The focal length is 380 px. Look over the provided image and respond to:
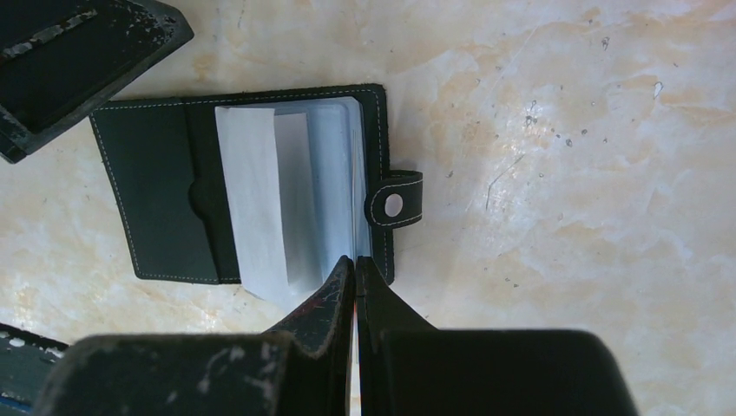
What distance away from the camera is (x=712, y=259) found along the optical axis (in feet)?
0.58

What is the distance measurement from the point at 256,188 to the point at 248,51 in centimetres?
7.0

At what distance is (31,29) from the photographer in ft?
0.39

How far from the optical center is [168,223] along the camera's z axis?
20.9cm

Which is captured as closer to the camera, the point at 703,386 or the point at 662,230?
the point at 662,230

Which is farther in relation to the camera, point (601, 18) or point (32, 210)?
point (32, 210)

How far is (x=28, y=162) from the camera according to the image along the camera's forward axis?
218 millimetres

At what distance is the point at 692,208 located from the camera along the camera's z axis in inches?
6.68

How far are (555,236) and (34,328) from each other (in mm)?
345

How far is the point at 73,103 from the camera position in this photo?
0.410 feet

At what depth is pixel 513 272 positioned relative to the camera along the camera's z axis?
19.3cm

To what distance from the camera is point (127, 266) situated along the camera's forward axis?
231 millimetres

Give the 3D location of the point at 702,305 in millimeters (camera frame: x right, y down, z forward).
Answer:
(165, 47, 183)

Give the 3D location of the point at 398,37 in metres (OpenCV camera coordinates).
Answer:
(0.014, -0.077, 0.166)

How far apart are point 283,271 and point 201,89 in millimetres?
102

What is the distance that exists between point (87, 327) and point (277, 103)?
21.4 cm

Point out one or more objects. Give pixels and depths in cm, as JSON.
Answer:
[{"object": "card holder", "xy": [165, 199], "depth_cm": 20.4}]

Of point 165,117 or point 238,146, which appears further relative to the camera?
point 165,117
